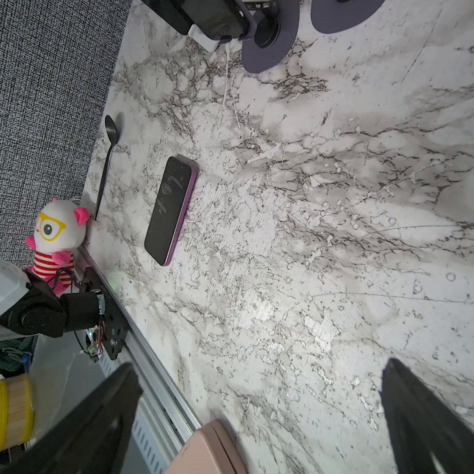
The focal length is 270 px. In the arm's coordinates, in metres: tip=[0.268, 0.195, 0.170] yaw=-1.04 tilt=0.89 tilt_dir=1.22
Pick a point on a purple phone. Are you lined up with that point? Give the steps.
Purple phone: pixel (180, 173)
Where the gripper would land, going straight down: (368, 320)
Error right in the image ≈ -0.240 m
Error up in the image ≈ 0.171 m
Image right, in the arm's axes = (cos(yaw), sin(yaw)) = (cos(-1.04), sin(-1.04)) = (0.506, -0.862)
Image up, in the arm's axes = (-sin(yaw), cos(yaw)) = (0.862, 0.506)
Move = error right * image right + error up * image up = -0.240 * (0.506, -0.862) + 0.171 * (0.862, 0.506) = (0.026, 0.293) m
Target = tip + move = (0.268, 0.195) + (0.026, 0.293) = (0.294, 0.488) m
Length of the move = sqrt(0.026^2 + 0.293^2) = 0.294 m
Lined up (within 0.02 m)? 0.294 >= 0.02, so no
